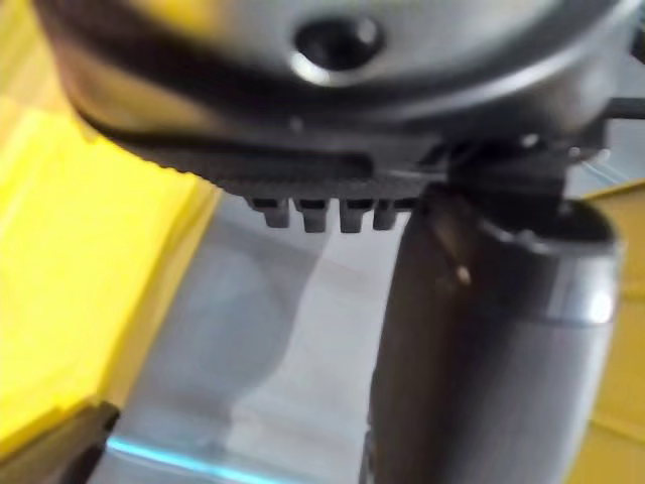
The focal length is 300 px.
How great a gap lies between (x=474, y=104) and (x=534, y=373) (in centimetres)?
4.2

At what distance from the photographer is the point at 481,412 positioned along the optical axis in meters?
0.05

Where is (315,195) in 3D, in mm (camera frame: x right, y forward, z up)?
(-5, 71, 15)

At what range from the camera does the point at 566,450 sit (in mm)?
50

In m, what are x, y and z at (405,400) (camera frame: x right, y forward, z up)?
(0.014, 0.063, -0.030)

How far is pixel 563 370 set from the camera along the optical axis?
4.6 cm

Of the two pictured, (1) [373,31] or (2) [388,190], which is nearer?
(1) [373,31]

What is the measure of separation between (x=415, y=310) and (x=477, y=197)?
0.080 ft

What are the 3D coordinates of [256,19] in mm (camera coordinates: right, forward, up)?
(-11, 40, 32)

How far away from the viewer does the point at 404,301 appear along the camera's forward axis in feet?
0.22

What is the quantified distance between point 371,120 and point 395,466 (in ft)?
0.23

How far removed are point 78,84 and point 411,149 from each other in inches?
2.13

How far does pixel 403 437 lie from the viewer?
6.3cm

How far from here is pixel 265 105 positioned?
0.154 ft

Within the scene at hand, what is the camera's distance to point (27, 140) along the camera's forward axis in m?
0.15

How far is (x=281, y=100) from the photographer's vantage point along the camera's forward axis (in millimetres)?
46

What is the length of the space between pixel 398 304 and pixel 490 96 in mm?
43

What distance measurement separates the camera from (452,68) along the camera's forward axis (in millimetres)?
43

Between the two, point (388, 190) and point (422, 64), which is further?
point (388, 190)
